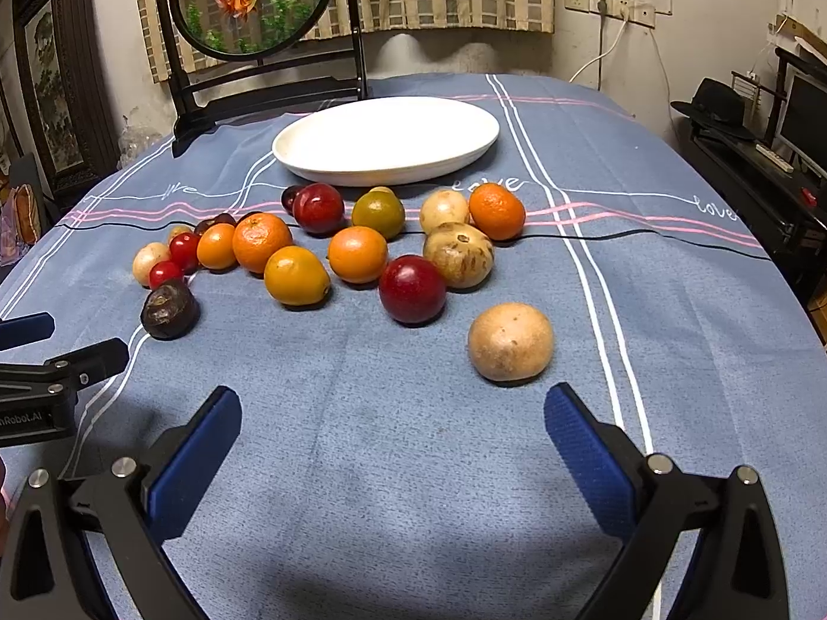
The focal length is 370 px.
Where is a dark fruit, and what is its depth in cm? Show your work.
Pixel: (317, 205)
Edge pixels: (293, 209), (344, 209)
Apparent size = 344 − 293 = 51 px
Actual size ≈ 4.1 cm
Distance = focal length × actual size ÷ apparent size = 370 × 4.1 ÷ 51 = 29.7 cm
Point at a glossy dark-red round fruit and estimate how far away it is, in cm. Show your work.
Pixel: (410, 283)
Edge pixels: (392, 260), (431, 318)
Apparent size = √((431 − 392)² + (318 − 260)²) = 70 px
Actual size ≈ 3.9 cm
Distance = focal length × actual size ÷ apparent size = 370 × 3.9 ÷ 70 = 20.6 cm
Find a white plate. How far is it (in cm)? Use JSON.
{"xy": [384, 141], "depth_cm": 42.0}
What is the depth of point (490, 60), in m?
0.998
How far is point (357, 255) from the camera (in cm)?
22.6
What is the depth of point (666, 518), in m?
0.044
